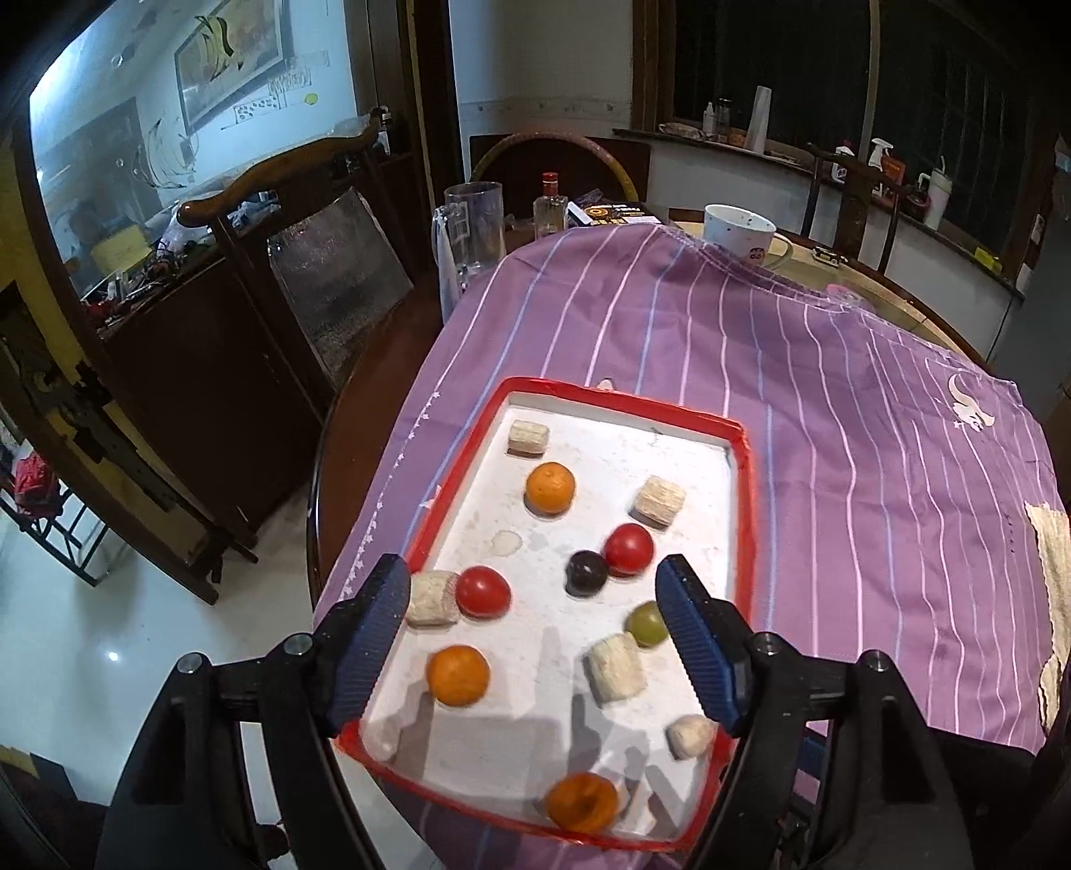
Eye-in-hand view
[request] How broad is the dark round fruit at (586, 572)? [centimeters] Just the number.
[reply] 2.6
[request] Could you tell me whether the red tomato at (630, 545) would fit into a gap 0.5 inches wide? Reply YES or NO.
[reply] NO
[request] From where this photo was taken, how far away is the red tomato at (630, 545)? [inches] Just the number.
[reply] 9.4
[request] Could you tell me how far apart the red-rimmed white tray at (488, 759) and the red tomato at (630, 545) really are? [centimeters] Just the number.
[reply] 15.4
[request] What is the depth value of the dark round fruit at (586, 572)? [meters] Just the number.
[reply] 0.236
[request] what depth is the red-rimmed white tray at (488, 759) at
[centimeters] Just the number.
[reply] 18.1
